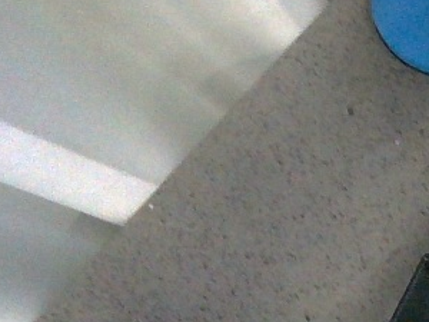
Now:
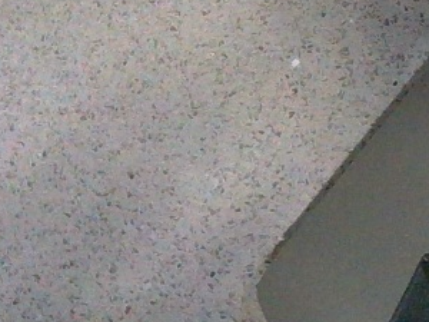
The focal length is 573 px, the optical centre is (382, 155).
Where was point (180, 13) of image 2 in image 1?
[351, 176]
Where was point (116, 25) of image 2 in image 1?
[295, 181]
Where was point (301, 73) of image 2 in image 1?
out of view
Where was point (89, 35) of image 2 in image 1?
[272, 189]
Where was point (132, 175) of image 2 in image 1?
[309, 319]
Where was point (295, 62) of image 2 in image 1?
out of view
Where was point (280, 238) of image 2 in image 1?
out of view
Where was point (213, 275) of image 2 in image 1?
out of view
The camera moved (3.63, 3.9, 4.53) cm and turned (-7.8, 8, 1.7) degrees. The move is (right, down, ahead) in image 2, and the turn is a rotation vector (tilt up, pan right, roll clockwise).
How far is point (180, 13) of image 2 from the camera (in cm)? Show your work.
Match in image 1: (351, 176)
Lens distortion: small
Without the rotation = (351, 176) rotated by (7.8, -8, -1.7) degrees = (269, 100)
Parallax in x = 269 − 180 = 89 px
Pixels from centre = 269 − 382 = -113 px
Depth = (focal length × move right − pixels from centre × move ahead) ÷ parallax = (573 × 3.63 − (-113) × 4.53) ÷ 89 = (2079.99 − (-511.89)) ÷ 89 = 2591.88 ÷ 89 = 29.1 cm
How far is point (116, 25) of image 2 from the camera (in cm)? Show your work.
Match in image 1: (295, 181)
Lens distortion: small
Without the rotation = (295, 181) rotated by (7.8, -8, -1.7) degrees = (210, 106)
Parallax in x = 210 − 116 = 94 px
Pixels from centre = 210 − 382 = -172 px
Depth = (focal length × move right − pixels from centre × move ahead) ÷ parallax = (573 × 3.63 − (-172) × 4.53) ÷ 94 = (2079.99 − (-779.16)) ÷ 94 = 2859.15 ÷ 94 = 30.4 cm
